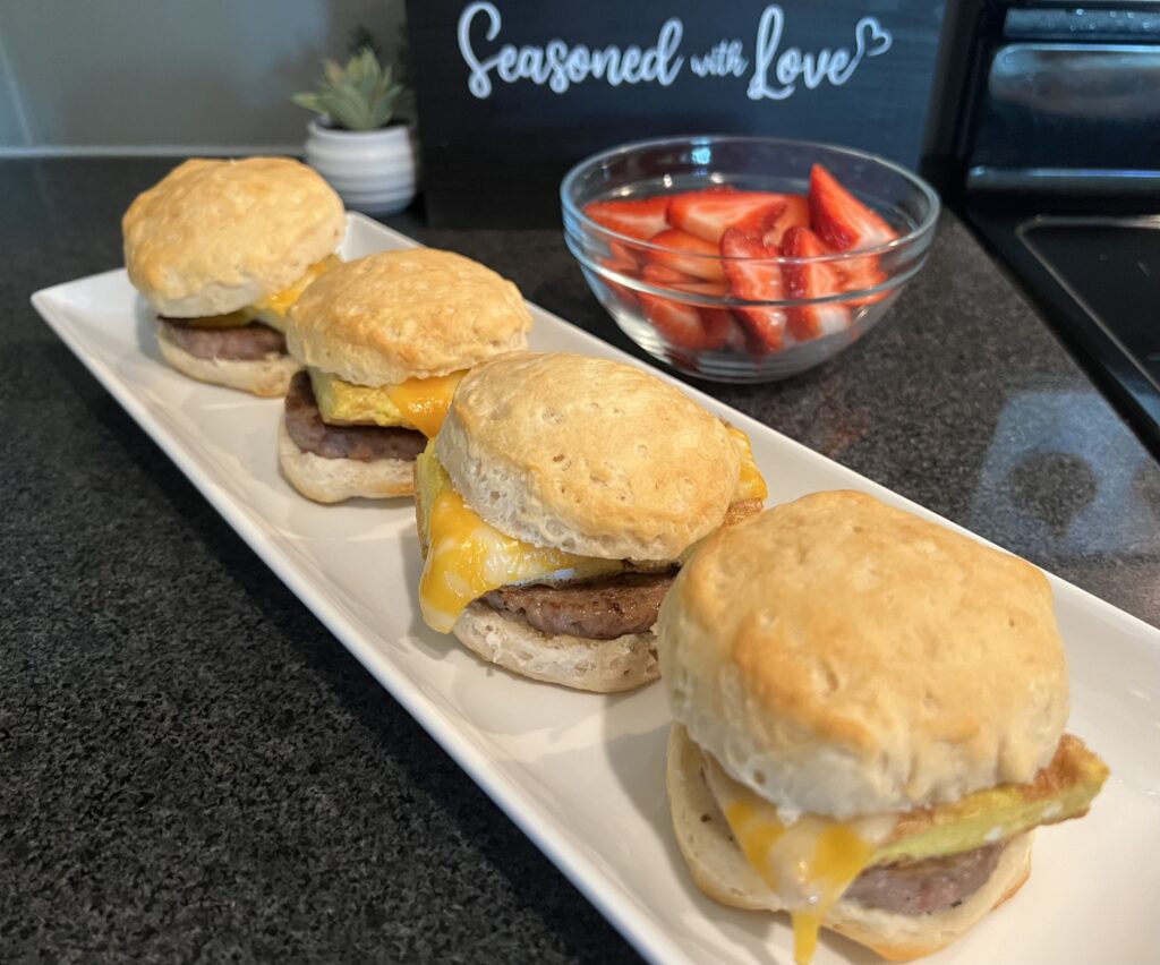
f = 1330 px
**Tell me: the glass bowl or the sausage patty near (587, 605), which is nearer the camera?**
sausage patty

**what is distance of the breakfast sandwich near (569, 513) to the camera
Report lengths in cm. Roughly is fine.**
32

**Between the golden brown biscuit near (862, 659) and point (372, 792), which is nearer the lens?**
golden brown biscuit near (862, 659)

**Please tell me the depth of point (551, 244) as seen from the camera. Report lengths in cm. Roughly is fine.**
58

